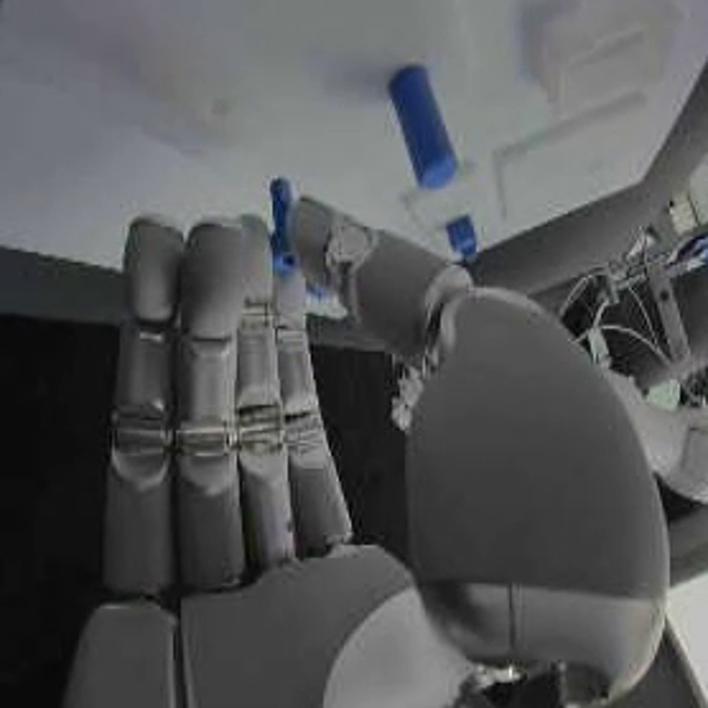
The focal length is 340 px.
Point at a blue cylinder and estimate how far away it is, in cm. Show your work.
Pixel: (429, 148)
Endpoints: (403, 70), (441, 184)
Apparent size = √((441 − 403)² + (184 − 70)²) = 120 px
True size ≈ 4.2 cm
Depth = focal length × true size ÷ apparent size = 340 × 4.2 ÷ 120 = 11.9 cm
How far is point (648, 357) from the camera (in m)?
1.023
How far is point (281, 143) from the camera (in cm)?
14.8
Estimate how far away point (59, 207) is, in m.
0.124
